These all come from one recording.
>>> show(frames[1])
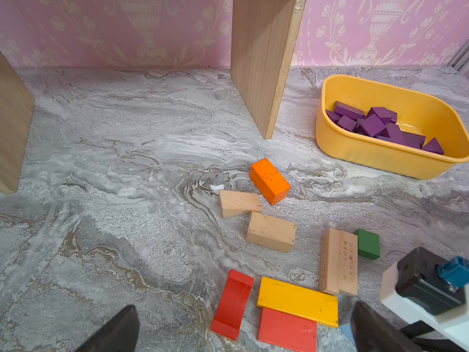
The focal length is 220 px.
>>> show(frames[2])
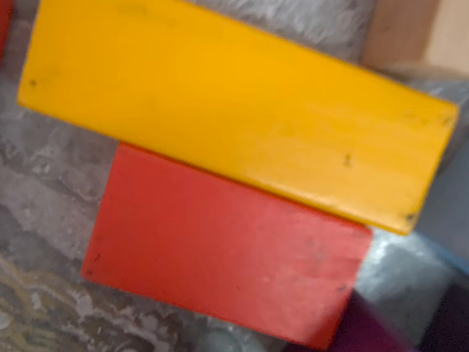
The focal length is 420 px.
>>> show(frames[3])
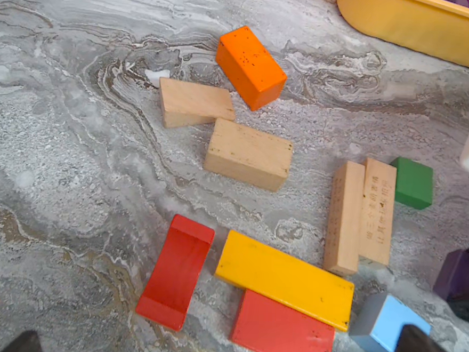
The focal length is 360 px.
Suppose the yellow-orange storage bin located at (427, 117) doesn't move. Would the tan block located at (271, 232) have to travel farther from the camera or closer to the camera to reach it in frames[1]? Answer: Farther
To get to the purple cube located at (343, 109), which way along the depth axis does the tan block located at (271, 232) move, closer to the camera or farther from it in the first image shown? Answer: Farther
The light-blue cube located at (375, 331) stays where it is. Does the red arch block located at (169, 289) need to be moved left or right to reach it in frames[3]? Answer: Right
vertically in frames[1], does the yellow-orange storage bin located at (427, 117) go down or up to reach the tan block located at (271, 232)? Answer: Down
